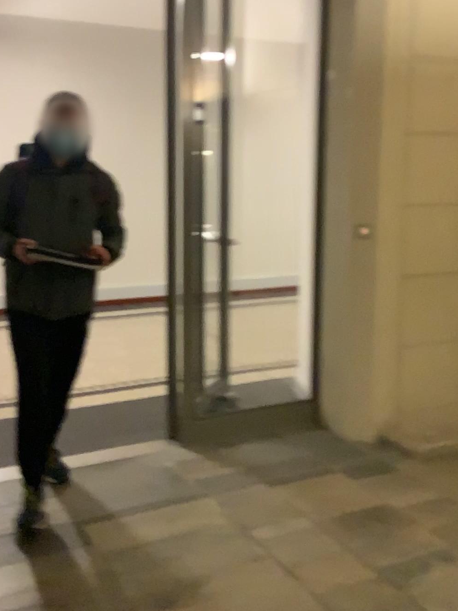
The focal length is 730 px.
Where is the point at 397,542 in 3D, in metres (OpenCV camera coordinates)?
(0.68, 0.95, 3.05)

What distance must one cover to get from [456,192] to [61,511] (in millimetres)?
2606

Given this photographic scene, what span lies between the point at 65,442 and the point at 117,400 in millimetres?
627

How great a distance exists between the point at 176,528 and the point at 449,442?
179cm

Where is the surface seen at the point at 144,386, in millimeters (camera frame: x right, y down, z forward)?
(-540, 518, 4753)

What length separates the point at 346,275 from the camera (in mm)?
4136

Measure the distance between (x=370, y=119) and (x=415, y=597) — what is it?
234 centimetres

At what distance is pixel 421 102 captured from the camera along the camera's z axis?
3818 millimetres

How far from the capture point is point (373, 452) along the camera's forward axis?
3.96m

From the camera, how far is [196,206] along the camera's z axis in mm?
3747

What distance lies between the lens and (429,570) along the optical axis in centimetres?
285

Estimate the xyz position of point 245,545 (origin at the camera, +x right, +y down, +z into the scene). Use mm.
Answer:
(64, 953, 3002)

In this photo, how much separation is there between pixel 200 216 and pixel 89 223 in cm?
72

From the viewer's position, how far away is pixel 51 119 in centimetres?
308

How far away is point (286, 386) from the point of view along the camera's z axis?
4638mm

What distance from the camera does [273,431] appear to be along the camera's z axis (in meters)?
4.19

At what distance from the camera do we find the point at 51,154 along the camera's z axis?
3132 millimetres

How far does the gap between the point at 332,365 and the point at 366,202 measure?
970 mm
